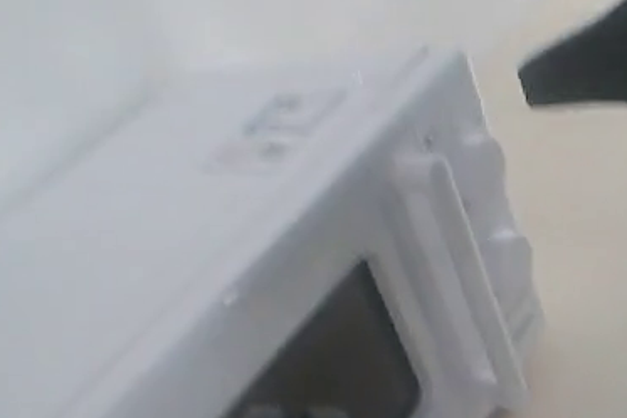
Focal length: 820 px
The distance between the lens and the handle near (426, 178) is 46.6cm.
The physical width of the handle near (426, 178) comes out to 3.1cm.
